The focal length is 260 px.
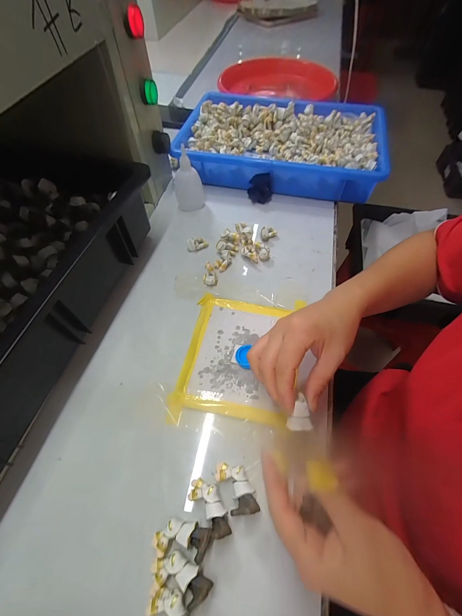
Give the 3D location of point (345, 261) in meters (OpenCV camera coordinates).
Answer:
(0.325, -0.128, 0.762)

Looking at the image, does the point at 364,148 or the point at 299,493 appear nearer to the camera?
the point at 299,493

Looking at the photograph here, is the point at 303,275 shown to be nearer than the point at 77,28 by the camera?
No

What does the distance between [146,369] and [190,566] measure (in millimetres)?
187

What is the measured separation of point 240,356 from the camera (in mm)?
315

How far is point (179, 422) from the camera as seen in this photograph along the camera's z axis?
10.97 inches

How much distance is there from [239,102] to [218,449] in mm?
656

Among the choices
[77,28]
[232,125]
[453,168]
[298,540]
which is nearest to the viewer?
[298,540]

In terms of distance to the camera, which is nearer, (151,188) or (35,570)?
(35,570)

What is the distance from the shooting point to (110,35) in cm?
31.4

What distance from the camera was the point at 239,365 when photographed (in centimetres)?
31.0

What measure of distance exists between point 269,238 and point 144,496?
37.8 centimetres

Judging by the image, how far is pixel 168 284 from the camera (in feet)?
1.278

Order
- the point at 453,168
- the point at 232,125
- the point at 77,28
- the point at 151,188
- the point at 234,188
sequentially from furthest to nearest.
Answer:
the point at 453,168
the point at 232,125
the point at 234,188
the point at 151,188
the point at 77,28

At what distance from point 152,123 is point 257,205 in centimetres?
20.6

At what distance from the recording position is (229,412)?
0.281 meters

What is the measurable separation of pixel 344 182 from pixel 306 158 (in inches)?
5.59

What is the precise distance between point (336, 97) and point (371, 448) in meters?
0.836

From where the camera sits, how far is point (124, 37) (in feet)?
1.105

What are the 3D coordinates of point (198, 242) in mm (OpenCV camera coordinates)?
(-51, -99, 418)

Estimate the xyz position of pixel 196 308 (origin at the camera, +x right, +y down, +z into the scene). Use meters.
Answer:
(-0.048, 0.003, 0.364)

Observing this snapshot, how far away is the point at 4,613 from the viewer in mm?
196

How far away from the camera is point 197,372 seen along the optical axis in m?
0.305
